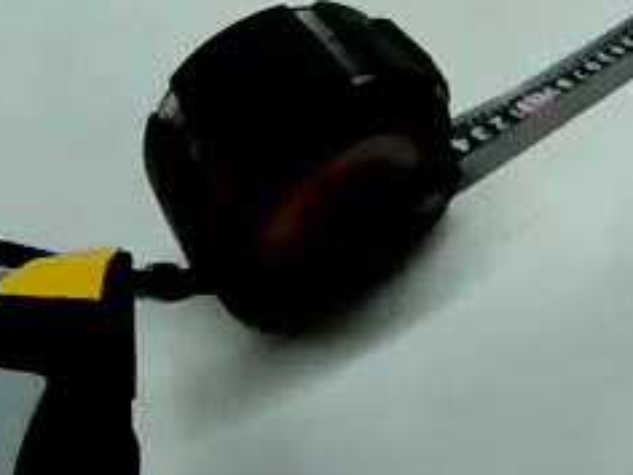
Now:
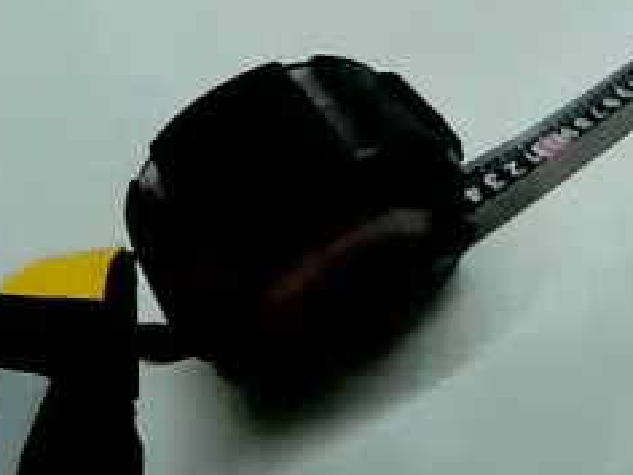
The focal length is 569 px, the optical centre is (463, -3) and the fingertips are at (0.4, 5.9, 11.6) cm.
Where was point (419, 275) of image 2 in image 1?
[408, 217]
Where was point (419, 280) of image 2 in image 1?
[408, 223]
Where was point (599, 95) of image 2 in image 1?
[581, 59]
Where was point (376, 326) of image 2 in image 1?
[369, 266]
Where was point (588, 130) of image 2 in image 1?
[570, 89]
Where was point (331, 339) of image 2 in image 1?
[329, 270]
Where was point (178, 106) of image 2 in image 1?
[195, 44]
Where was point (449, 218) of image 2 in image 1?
[437, 155]
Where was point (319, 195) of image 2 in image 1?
[321, 118]
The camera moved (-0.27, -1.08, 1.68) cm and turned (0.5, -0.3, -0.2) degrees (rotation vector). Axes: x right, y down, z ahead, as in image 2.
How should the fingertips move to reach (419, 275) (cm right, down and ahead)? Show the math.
Match in image 1: (408, 217)
Lens distortion: too large to triangulate
Depth by eye: about 14.3 cm
Right of the camera: about -1.2 cm
Down from the camera: about 7.7 cm
From the fingertips = (right, down, depth) - fingertips = (-1.2, 7.7, 14.3) - (0.4, 5.9, 11.6) = (-1.6, 1.8, 2.7) cm
Between the fingers? no
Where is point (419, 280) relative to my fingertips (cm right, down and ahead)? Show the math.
Match in image 1: (408, 223)
Lens distortion: too large to triangulate
Depth by eye: about 14.6 cm
Right of the camera: about -1.2 cm
Down from the camera: about 8.0 cm
From the fingertips = (right, down, depth) - fingertips = (-1.2, 8.0, 14.6) - (0.4, 5.9, 11.6) = (-1.6, 2.1, 3.0) cm
Between the fingers? no
